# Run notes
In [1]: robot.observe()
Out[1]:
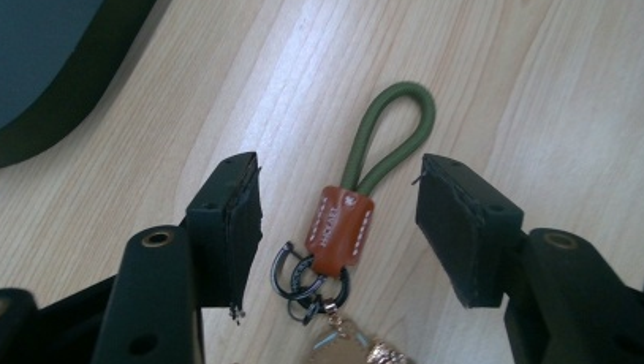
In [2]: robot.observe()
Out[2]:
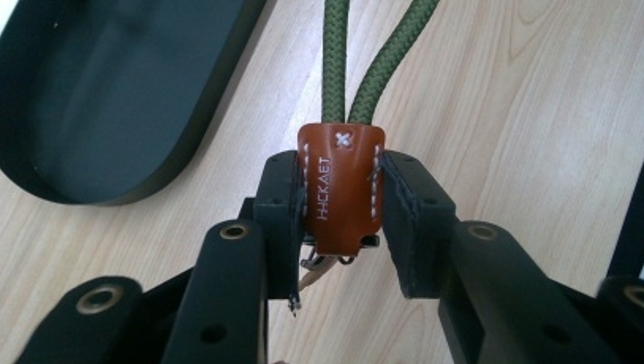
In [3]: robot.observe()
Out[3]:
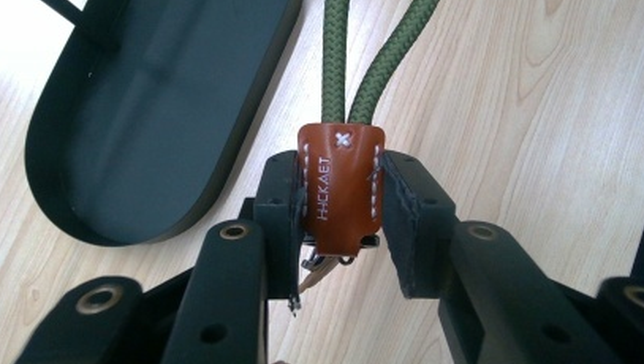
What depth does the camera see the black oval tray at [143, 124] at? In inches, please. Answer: 11.1
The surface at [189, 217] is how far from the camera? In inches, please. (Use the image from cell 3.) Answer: 9.7
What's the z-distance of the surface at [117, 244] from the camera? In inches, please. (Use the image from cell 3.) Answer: 9.8
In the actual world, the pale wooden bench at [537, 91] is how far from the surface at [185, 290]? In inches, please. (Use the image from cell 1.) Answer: 7.6
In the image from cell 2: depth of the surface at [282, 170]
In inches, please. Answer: 3.8
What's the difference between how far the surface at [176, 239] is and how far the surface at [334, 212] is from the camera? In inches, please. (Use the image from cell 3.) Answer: 6.6
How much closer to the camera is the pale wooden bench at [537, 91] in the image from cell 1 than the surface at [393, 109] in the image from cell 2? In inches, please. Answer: 2.6
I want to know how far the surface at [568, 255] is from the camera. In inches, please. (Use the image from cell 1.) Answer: 2.8
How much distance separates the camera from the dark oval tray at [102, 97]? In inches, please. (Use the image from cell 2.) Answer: 10.3
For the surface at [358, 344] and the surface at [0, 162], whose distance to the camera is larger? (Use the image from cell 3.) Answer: surface at [0, 162]
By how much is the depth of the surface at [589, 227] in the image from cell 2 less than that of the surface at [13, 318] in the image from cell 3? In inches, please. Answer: 1.8
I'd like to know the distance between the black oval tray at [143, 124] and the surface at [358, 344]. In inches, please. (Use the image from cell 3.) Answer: 9.5
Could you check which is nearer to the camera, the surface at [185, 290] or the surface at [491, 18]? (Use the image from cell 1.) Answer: surface at [185, 290]
